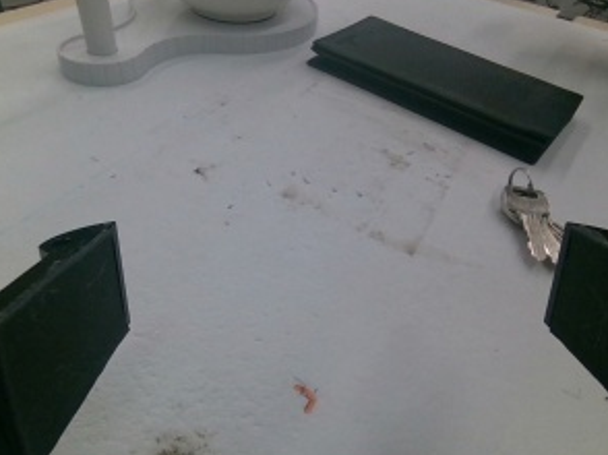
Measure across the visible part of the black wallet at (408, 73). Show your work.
Actual span: about 18.5 cm
Opposite edges: (319, 40), (559, 130)
Span in pixels = sqrt((559 - 319)^2 + (130 - 40)^2) = 256 px
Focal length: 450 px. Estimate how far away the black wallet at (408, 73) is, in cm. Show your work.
Distance from the camera = focal length * actual span / span in pixels = 450 * 18.5 / 256 = 32.5 cm
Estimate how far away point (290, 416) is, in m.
0.15
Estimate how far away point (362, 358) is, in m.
0.17
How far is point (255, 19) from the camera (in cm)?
37.5
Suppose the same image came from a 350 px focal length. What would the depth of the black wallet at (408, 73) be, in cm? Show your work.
Distance from the camera = focal length * actual span / span in pixels = 350 * 18.5 / 256 = 25.3 cm
